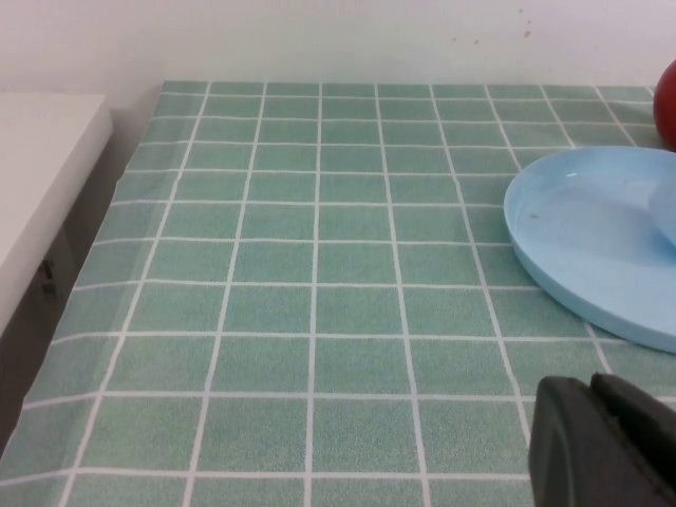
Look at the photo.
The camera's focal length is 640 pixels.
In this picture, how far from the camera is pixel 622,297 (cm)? 35.6 cm
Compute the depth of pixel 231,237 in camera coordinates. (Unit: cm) 39.7 cm
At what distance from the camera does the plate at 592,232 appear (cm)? 40.7 cm
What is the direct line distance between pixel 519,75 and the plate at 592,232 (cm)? 24.1 cm
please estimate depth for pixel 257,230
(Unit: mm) 404 mm
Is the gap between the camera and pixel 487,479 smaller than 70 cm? yep
